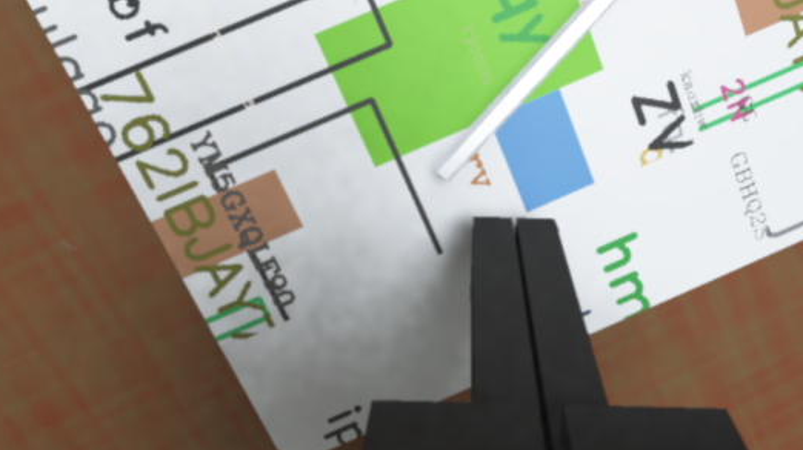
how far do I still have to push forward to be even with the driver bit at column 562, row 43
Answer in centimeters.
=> approx. 1.1 centimeters
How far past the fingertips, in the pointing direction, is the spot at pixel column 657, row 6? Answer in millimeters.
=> approx. 18 millimeters
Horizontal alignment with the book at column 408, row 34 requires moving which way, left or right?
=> left
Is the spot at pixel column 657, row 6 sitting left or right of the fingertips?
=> right
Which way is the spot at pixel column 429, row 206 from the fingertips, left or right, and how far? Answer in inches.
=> 0.6 inches left
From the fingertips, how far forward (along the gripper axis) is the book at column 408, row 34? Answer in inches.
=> approx. 0.5 inches
